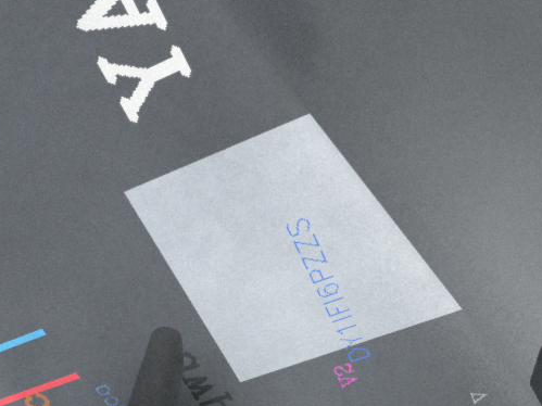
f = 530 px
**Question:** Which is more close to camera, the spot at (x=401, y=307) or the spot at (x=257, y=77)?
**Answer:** spot at (x=257, y=77)

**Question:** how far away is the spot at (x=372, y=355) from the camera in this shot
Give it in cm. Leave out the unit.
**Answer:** 15.0

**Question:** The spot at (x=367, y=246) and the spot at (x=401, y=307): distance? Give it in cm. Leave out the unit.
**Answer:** 2.2

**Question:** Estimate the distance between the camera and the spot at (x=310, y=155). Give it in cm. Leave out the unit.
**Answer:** 12.4

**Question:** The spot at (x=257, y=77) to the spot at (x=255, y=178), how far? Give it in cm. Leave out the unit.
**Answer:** 2.4

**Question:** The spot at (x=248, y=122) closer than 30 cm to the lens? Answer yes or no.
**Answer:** Yes

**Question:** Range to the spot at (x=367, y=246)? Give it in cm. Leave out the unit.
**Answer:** 13.5

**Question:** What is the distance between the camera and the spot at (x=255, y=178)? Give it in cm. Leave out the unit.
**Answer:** 12.6

